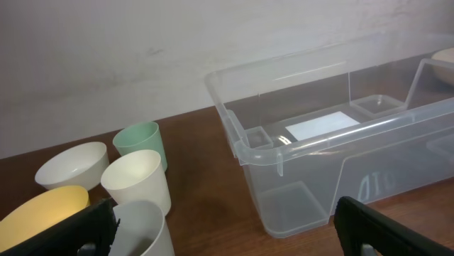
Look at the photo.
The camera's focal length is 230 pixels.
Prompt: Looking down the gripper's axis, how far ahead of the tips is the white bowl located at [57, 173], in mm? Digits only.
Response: 266

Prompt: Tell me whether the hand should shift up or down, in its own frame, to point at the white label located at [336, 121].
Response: down

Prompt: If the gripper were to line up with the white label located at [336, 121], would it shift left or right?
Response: right

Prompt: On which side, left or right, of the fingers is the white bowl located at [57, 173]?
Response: left

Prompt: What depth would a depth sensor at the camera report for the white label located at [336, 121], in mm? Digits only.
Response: 448

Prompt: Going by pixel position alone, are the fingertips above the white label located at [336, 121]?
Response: no

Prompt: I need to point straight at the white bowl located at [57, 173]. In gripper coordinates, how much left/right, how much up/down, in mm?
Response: 311 left; 185 down

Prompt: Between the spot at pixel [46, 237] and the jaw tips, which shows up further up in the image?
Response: the jaw tips

